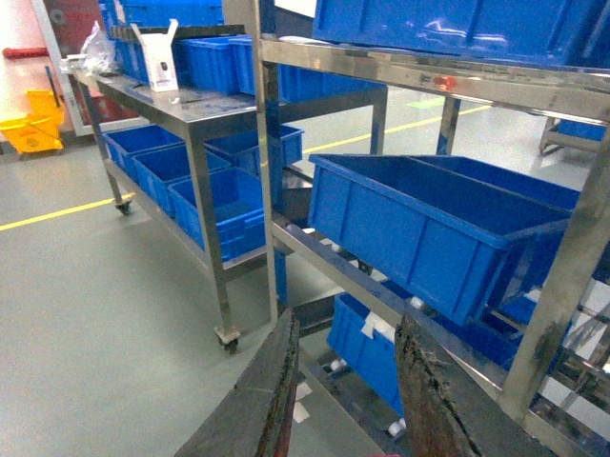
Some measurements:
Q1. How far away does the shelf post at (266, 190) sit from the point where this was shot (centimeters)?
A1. 92.9 cm.

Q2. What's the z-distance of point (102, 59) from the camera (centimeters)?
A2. 179.7 cm.

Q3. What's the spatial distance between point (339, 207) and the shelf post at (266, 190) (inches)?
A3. 8.1 in.

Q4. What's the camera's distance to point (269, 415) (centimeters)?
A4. 6.7 cm.

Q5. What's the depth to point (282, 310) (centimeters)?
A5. 113.0 cm.

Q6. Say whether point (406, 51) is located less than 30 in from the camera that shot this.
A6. Yes.

